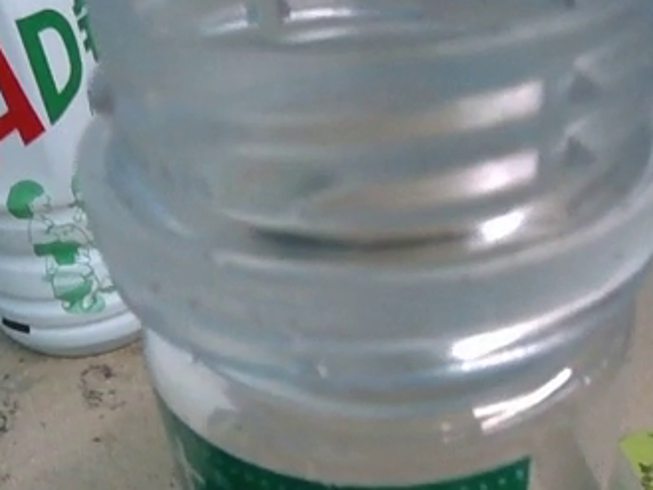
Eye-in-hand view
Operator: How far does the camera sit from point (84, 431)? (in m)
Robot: Close to 0.241 m.
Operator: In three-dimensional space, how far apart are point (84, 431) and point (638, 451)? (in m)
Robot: Somewhere around 0.163 m.
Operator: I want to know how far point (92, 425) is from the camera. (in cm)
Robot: It's roughly 24.3 cm from the lens.
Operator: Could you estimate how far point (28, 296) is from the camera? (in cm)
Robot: Maybe 25.5 cm.
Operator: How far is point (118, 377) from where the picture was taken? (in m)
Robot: Depth: 0.260 m.
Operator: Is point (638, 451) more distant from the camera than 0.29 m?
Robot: No.
